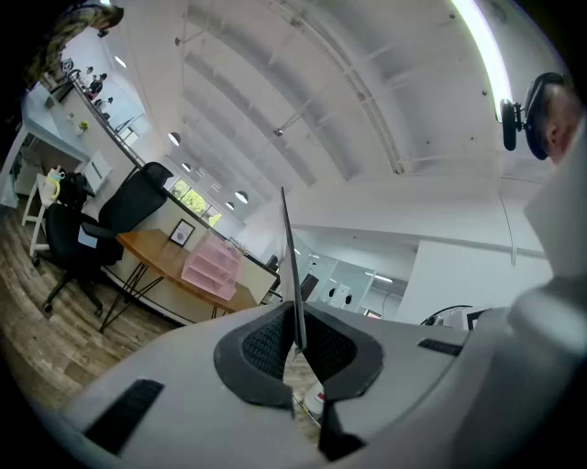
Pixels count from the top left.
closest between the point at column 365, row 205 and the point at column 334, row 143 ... point at column 365, row 205
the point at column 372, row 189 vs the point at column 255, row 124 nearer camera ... point at column 372, row 189
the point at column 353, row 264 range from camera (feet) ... 12.3
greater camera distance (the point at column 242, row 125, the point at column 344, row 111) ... point at column 242, row 125
